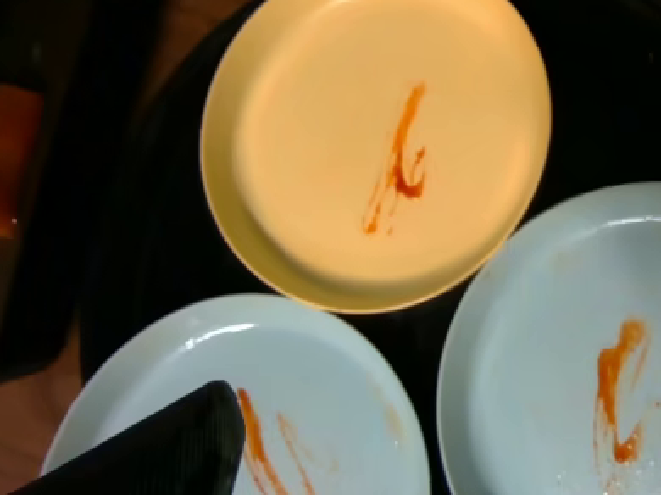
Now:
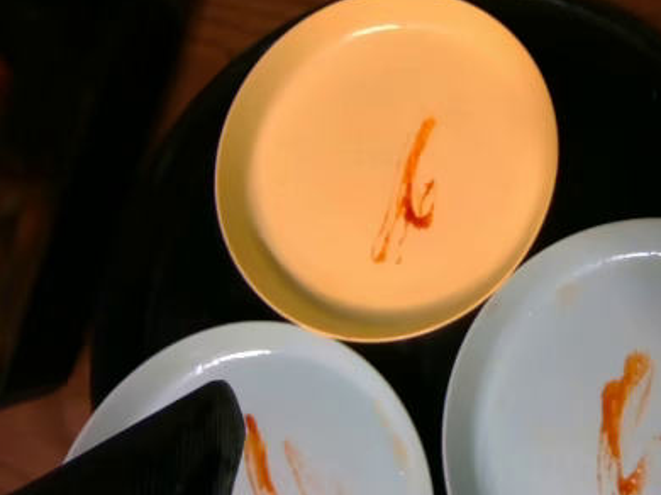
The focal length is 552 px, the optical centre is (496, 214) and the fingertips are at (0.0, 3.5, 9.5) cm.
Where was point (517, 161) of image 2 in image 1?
[509, 128]
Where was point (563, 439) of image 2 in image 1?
[559, 407]
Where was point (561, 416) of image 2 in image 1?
[557, 384]
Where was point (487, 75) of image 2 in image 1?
[477, 39]
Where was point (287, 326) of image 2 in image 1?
[277, 298]
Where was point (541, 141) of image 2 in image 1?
[533, 106]
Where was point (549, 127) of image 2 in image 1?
[542, 91]
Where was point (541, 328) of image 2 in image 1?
[535, 296]
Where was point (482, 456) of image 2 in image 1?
[477, 425]
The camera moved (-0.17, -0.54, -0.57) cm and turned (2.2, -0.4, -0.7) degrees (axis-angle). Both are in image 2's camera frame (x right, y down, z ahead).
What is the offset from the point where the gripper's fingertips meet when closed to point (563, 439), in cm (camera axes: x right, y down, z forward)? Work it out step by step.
Same point in image 1: (559, 407)
Lens distortion: small
With the camera's turn undone = (559, 407) rotated by (-2.2, 0.4, 0.7) degrees = (561, 432)
Shift in y = 432 - 439 = -7 px, too small to triangulate
Depth by eye ≈ 24.5 cm
Right of the camera = (x - centre x) * depth / focal length = (563 - 496) * 24.5 / 552 = 3.0 cm
Down from the camera = (y - centre y) * depth / focal length = (439 - 214) * 24.5 / 552 = 10.0 cm
From the fingertips = (right, down, depth) - fingertips = (3.0, 10.0, 24.5) - (0.0, 3.5, 9.5) = (3.0, 6.5, 15.0) cm
Would the fingertips close on that exact spot? no
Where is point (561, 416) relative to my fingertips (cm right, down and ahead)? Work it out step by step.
Same point in image 1: (557, 384)
Lens distortion: small
With the camera's turn undone = (557, 384) rotated by (-2.2, 0.4, 0.7) degrees = (559, 408)
Shift in y = 408 - 416 = -8 px, too small to triangulate
Depth by eye ≈ 24.7 cm
Right of the camera = (x - centre x) * depth / focal length = (561 - 496) * 24.7 / 552 = 2.9 cm
Down from the camera = (y - centre y) * depth / focal length = (416 - 214) * 24.7 / 552 = 9.0 cm
From the fingertips = (right, down, depth) - fingertips = (2.9, 9.0, 24.7) - (0.0, 3.5, 9.5) = (2.9, 5.5, 15.2) cm
Would the fingertips close on that exact spot? no
